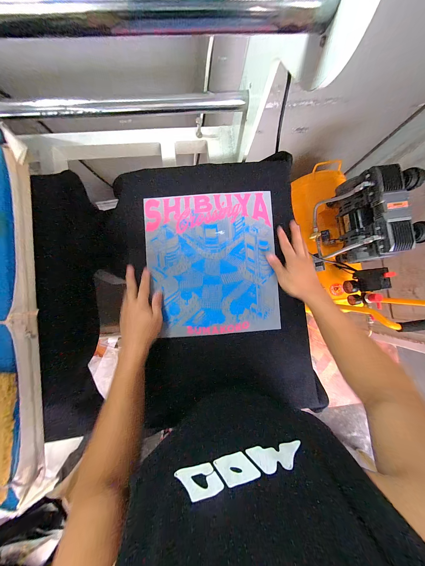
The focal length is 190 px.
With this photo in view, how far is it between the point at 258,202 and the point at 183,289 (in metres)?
0.269

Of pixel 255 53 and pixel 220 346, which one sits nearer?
pixel 220 346

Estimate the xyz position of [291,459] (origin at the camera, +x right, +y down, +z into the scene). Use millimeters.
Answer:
(86, 194, 212)

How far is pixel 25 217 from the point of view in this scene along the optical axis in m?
0.345

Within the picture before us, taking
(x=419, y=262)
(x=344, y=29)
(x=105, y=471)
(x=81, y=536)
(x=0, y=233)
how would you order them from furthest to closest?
(x=419, y=262), (x=0, y=233), (x=105, y=471), (x=81, y=536), (x=344, y=29)

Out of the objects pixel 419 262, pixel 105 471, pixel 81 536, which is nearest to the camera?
pixel 81 536

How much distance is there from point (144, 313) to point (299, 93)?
0.826 meters

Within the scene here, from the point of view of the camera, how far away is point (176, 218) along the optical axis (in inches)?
17.49

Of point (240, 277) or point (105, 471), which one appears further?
point (240, 277)

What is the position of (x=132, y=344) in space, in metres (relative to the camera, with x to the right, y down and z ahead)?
(-0.153, 0.118, 0.369)

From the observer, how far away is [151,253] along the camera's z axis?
0.437 metres

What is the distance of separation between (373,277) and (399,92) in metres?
0.713

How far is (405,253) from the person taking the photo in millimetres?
855

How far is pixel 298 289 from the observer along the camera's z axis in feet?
1.363

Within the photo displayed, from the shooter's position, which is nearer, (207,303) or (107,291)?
(207,303)

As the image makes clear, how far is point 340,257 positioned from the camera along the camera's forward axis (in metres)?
0.767

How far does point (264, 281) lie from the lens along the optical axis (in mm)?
440

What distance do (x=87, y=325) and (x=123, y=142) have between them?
54.8 centimetres

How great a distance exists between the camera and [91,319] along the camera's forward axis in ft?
1.658

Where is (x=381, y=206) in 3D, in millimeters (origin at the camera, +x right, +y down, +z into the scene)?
(514, -233, 586)

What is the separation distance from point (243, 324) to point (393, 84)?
3.530 ft

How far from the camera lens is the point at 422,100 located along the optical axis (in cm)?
71.0

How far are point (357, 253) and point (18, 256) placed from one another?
35.67 inches
